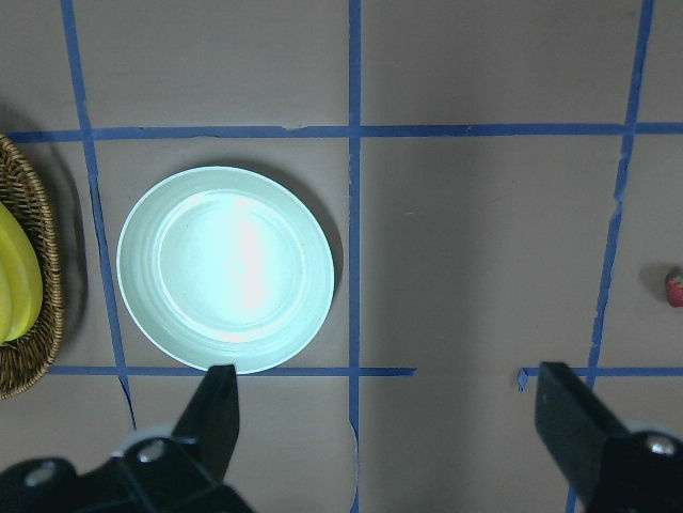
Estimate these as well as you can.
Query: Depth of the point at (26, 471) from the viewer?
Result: Roughly 9 centimeters
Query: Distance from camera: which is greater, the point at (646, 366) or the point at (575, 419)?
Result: The point at (646, 366)
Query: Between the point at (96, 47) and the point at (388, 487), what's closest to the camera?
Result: The point at (96, 47)
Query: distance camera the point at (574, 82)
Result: Roughly 42 centimeters
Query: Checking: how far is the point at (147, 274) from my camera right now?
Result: Roughly 46 centimeters
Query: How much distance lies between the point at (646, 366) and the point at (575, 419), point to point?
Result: Roughly 45 centimeters
